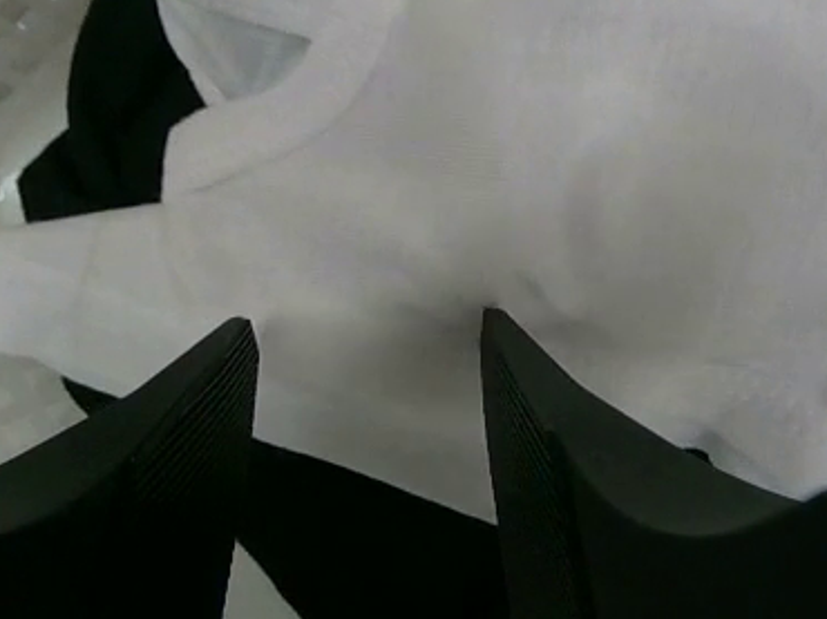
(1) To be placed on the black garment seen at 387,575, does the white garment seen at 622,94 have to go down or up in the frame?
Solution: down
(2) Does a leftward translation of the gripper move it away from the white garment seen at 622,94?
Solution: yes
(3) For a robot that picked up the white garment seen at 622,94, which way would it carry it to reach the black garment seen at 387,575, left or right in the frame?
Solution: left
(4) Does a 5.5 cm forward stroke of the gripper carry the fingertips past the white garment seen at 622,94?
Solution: yes
